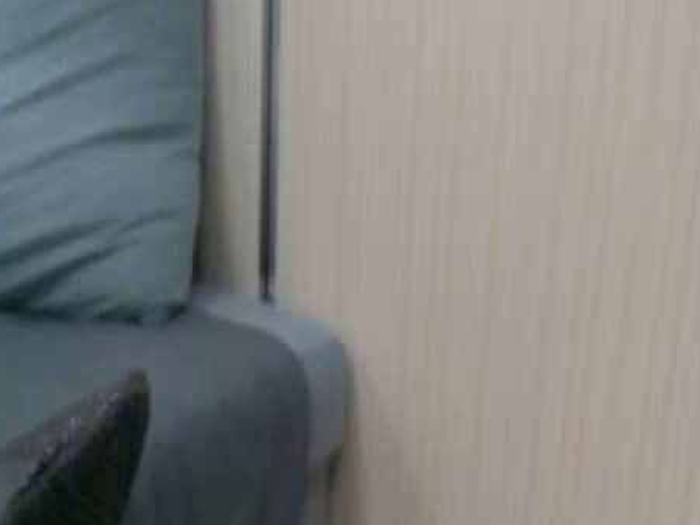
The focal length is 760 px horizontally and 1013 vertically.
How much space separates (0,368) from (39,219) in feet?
0.531

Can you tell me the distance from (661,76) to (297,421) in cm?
44.8

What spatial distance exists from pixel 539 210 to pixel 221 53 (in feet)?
1.399

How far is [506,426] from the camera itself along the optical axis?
808 mm

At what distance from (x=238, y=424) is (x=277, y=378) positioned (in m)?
0.078

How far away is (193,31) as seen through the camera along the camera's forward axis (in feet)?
3.068

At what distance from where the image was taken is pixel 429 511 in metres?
0.880

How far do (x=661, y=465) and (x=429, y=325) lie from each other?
27.3cm

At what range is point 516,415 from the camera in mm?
799

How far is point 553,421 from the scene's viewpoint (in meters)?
0.776

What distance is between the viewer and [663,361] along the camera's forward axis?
0.703 m

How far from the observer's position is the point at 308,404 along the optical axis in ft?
2.763

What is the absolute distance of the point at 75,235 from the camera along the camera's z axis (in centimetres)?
83.2

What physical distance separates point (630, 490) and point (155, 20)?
2.146 feet

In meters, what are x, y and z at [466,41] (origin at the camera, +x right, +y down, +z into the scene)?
(0.118, -0.165, 0.777)

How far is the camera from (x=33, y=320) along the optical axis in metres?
0.823

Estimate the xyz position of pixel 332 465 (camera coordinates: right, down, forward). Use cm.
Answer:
(-2.1, 19.4, 95.1)

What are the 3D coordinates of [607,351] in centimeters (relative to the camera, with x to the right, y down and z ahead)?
(25.7, 6.6, 73.3)
